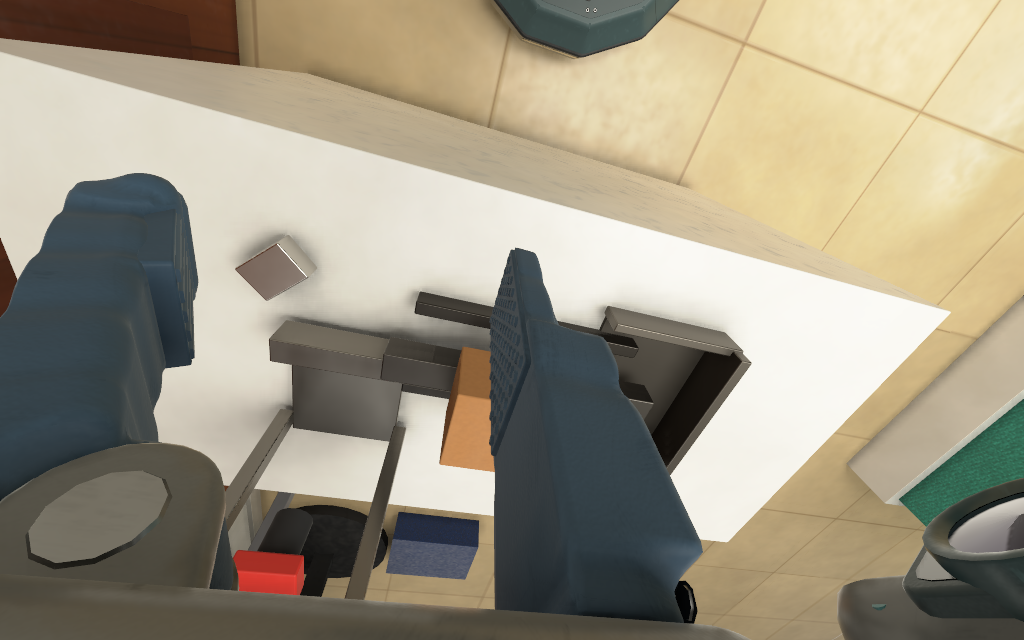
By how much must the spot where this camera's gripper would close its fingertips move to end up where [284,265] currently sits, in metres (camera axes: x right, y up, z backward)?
(-0.234, 0.044, -0.254)

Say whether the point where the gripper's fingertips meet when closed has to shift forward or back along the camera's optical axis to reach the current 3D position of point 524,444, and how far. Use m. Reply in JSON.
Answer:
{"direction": "back", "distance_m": 0.072}

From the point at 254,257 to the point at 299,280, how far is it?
0.153 feet

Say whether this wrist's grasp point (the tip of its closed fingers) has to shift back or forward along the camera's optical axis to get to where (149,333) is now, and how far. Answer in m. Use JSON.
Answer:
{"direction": "back", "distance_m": 0.070}

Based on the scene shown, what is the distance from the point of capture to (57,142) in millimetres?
355

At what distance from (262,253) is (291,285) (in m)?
0.041

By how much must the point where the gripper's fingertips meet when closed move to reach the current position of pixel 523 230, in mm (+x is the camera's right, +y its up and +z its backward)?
(18, 86, -277)

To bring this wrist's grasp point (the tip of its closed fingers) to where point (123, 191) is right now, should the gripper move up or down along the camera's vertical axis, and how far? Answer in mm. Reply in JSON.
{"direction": "up", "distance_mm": 17}

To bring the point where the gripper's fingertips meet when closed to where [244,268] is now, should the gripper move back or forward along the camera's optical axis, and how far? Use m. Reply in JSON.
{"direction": "forward", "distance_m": 0.254}

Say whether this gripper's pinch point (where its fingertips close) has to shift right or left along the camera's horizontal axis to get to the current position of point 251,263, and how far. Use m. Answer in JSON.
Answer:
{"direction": "left", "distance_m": 0.266}

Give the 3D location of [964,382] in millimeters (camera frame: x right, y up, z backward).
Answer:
(1861, -257, -1560)

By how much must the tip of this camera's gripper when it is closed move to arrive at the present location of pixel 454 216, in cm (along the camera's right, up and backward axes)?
(-5.7, 9.8, -26.5)

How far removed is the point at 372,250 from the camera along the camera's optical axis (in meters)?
0.424

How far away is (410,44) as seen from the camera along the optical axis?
958 millimetres

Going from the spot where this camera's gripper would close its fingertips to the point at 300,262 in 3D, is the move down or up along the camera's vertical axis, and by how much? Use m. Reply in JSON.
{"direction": "up", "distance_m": 0.048}

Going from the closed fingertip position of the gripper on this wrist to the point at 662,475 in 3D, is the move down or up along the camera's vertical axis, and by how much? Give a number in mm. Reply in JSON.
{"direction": "down", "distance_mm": 37}

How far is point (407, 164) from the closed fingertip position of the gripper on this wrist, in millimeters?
293

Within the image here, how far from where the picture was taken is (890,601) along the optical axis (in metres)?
0.060

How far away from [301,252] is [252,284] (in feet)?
0.199

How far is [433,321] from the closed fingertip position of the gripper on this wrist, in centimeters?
34.4
